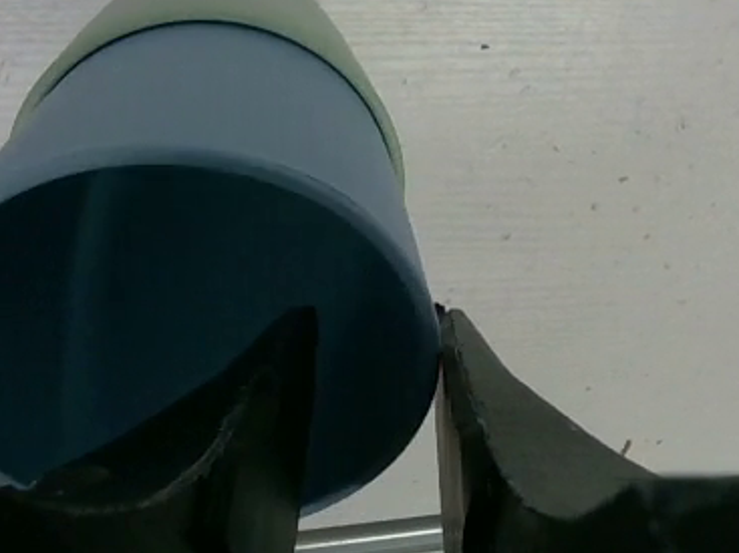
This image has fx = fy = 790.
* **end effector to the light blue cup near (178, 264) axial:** 1.5 inches
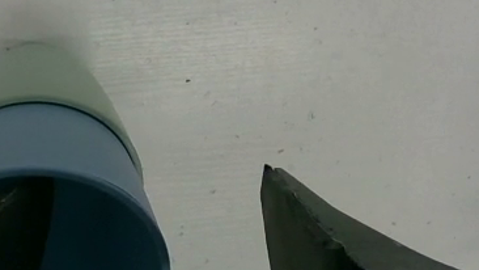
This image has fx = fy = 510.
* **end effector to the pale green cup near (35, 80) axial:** 2.5 inches
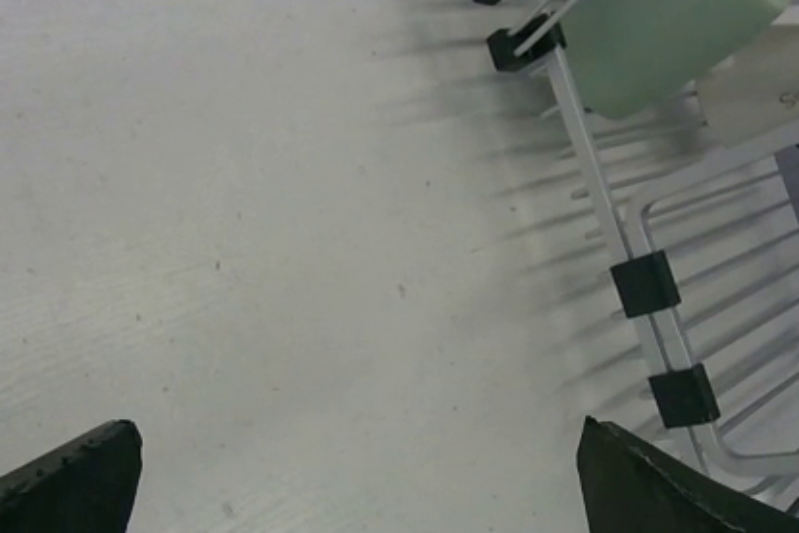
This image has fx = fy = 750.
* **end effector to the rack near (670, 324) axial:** 7.3 inches
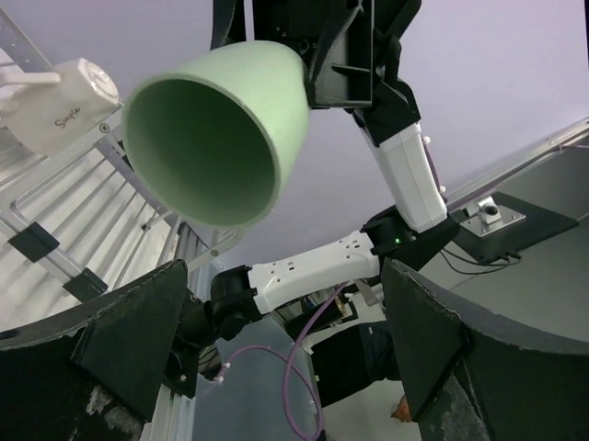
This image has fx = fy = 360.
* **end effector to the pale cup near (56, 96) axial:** 11.6 inches
